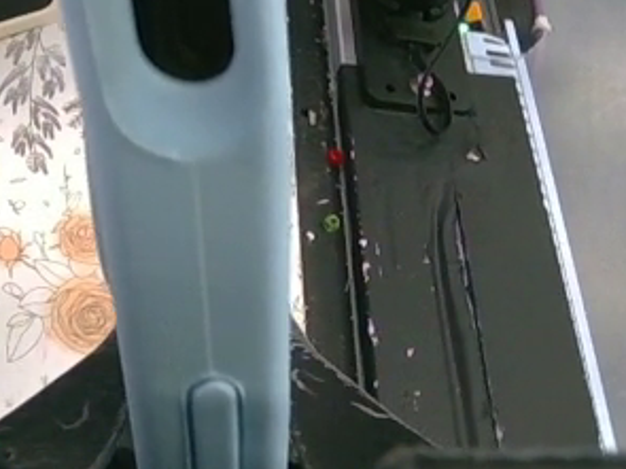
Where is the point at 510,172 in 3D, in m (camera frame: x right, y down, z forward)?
(0.117, -0.037, 0.510)

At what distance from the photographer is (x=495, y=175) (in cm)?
50.6

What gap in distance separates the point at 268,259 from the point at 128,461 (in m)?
0.03

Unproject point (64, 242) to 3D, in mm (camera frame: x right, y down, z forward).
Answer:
(-124, 4, 404)

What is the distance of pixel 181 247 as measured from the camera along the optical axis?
60 mm

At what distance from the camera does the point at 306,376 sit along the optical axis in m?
0.10

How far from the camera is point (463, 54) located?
0.54m

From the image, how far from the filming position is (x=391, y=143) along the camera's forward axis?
0.49 metres

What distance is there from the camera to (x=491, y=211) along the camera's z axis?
1.614ft

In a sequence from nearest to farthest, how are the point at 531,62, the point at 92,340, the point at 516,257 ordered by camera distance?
the point at 92,340 < the point at 516,257 < the point at 531,62

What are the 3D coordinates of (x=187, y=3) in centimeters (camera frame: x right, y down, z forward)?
(-0.8, -1.5, 5.1)

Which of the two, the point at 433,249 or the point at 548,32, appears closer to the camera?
the point at 433,249

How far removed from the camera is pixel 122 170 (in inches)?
2.20

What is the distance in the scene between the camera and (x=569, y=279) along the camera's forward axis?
1.596 ft

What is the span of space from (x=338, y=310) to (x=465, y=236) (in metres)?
0.09

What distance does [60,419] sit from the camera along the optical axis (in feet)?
0.28

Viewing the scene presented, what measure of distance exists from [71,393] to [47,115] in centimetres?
37.2

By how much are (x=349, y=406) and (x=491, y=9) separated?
52.6cm

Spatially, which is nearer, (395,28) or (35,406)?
(35,406)

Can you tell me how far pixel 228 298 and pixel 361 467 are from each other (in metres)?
0.02

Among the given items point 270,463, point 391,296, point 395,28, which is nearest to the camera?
point 270,463

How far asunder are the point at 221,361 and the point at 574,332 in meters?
0.43

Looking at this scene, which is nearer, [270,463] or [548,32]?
[270,463]
